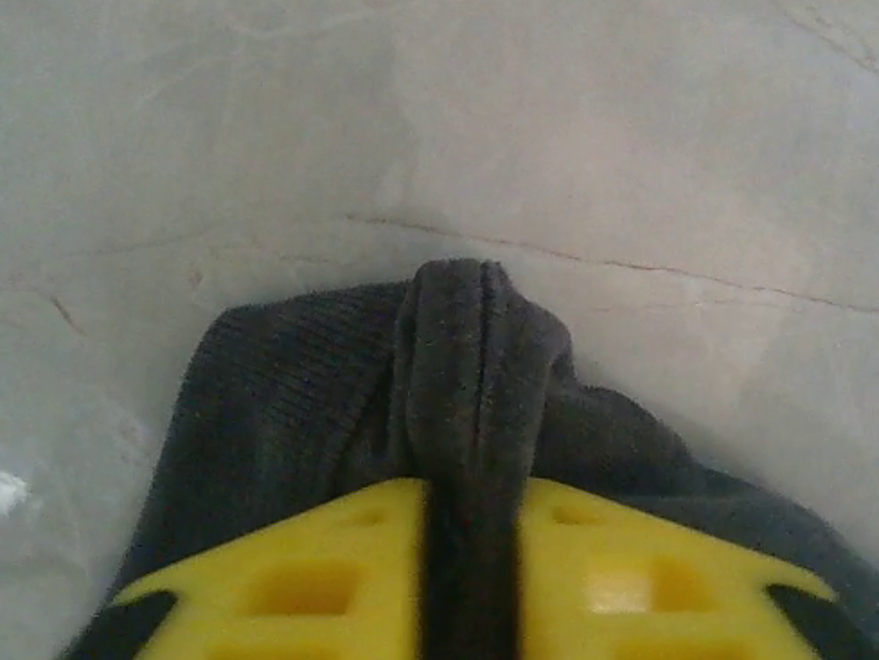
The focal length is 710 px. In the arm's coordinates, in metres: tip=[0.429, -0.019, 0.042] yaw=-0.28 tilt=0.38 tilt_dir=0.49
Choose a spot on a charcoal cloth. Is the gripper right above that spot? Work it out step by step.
Charcoal cloth: at (470, 374)
Where the gripper would land: (468, 515)
Error right in the picture ≈ 0.000 m
Error up in the picture ≈ 0.021 m
Picture right, in the arm's axes = (cos(yaw), sin(yaw)) = (cos(-0.28), sin(-0.28)) = (0.961, -0.276)
Picture up, in the arm's axes = (-sin(yaw), cos(yaw)) = (0.276, 0.961)
Move = error right × picture right + error up × picture up = 0.000 × (0.961, -0.276) + 0.021 × (0.276, 0.961) = (0.006, 0.020) m
Target = tip + move = (0.429, -0.019) + (0.006, 0.020) = (0.435, 0.001) m
Length of the move = √(0.006² + 0.020²) = 0.021 m
Lined up (within 0.02 m)? 0.021 ≥ 0.02, so no
